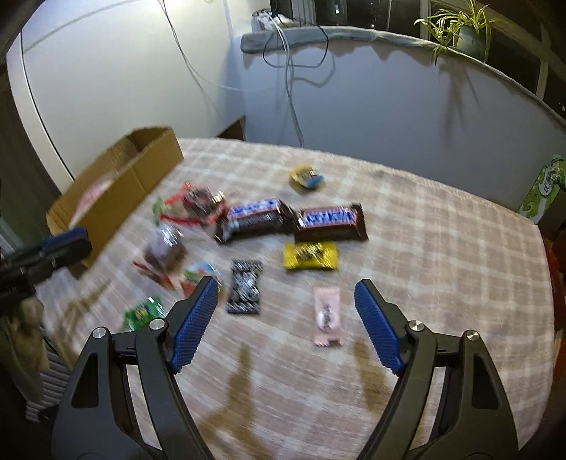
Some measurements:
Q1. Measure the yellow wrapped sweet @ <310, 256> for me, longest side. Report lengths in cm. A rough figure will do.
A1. 5 cm

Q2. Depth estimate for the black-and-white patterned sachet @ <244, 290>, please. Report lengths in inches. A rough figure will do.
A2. 7 in

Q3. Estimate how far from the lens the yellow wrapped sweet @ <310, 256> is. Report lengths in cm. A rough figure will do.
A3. 19 cm

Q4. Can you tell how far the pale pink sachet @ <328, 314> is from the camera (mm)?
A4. 164 mm

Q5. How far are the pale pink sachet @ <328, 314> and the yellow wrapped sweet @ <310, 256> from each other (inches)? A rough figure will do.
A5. 2 in

